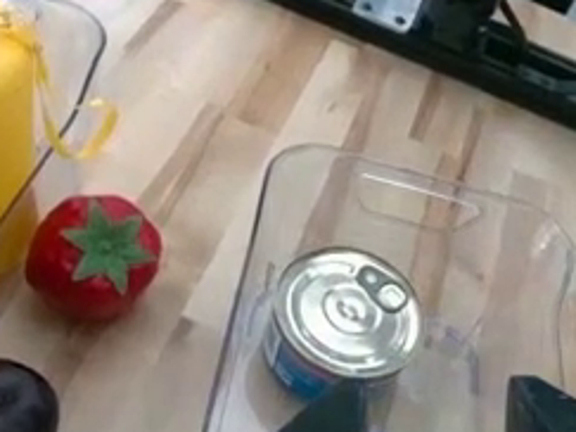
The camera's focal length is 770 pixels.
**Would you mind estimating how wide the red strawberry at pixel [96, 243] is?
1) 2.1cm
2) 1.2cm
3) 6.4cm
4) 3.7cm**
3

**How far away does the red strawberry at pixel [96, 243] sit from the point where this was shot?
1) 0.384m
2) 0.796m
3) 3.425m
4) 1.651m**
1

